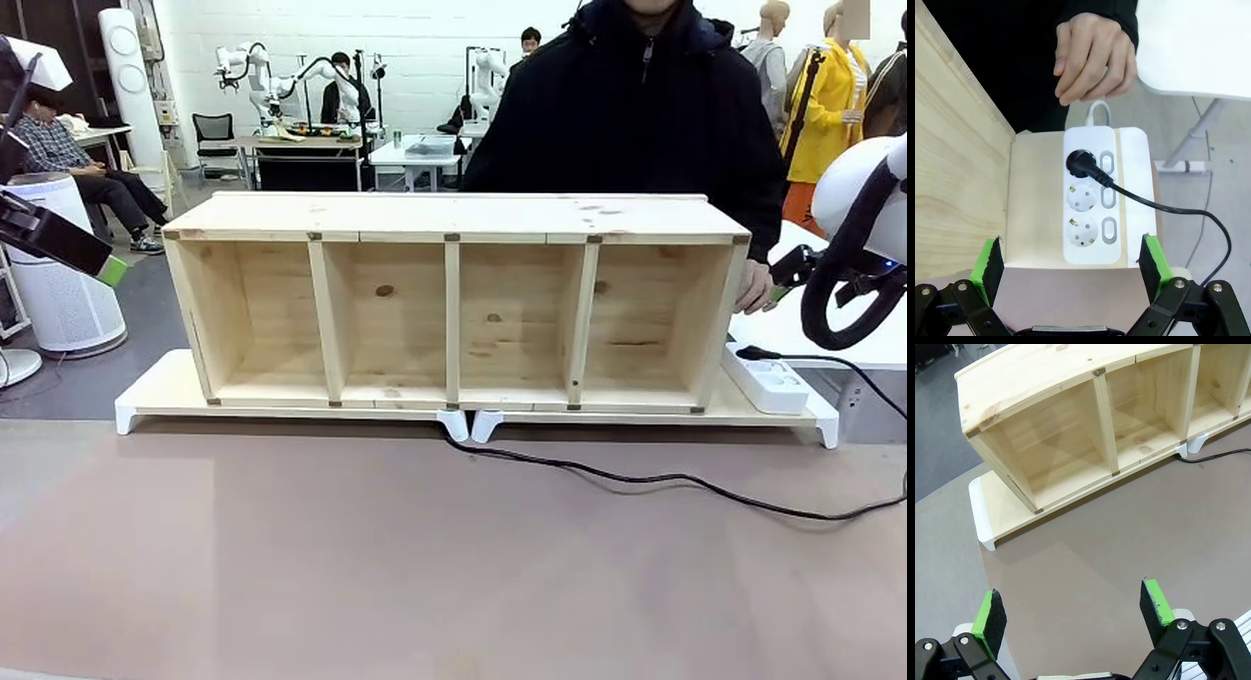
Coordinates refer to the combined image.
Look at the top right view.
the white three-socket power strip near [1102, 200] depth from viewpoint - 302 millimeters
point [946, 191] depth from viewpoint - 194 millimeters
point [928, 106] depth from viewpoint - 169 millimeters
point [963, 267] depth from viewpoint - 210 millimeters
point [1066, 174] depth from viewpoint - 316 millimeters
